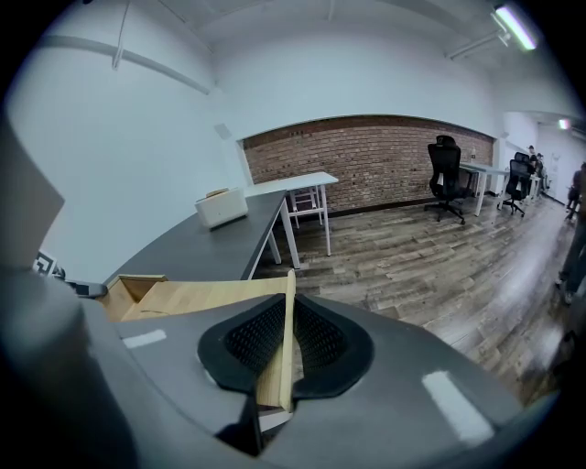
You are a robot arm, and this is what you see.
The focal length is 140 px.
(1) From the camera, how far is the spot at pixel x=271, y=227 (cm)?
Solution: 50.1 cm
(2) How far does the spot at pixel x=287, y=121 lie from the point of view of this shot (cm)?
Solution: 142.0 cm
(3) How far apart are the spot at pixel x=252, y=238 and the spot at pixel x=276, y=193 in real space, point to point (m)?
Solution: 0.594 m
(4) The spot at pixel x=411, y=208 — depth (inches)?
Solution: 71.0 in
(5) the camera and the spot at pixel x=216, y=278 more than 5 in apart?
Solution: yes
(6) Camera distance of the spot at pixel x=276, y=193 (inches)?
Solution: 36.2 in
